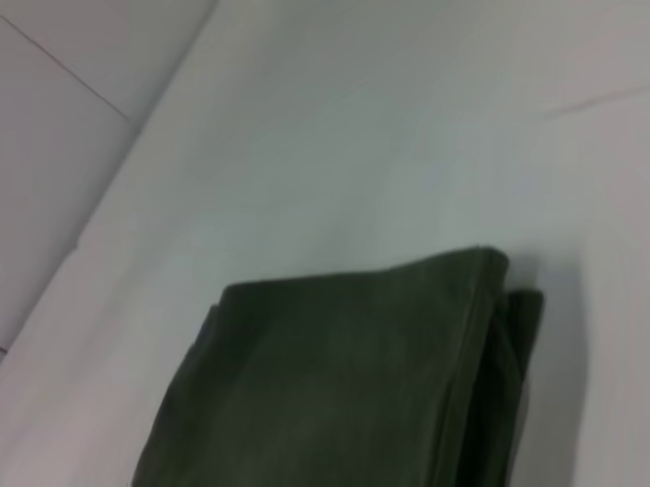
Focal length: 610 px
**Give the 3D distance separating the spot at pixel (x=420, y=78) and the folded shirt @ (x=345, y=386).**
28.6 cm

**Find the depth of the folded shirt @ (x=345, y=386).**
Estimated at 30.8 cm.

**Let me know the depth of the spot at pixel (x=420, y=78).**
The depth is 49.7 cm.

**What is the true 3D distance from the spot at pixel (x=364, y=262) to the spot at pixel (x=124, y=205)?**
The distance is about 49.7 cm.

**What's the length of the vector from the spot at pixel (x=540, y=316) to the spot at pixel (x=57, y=378)?**
It comes to 51.9 cm.

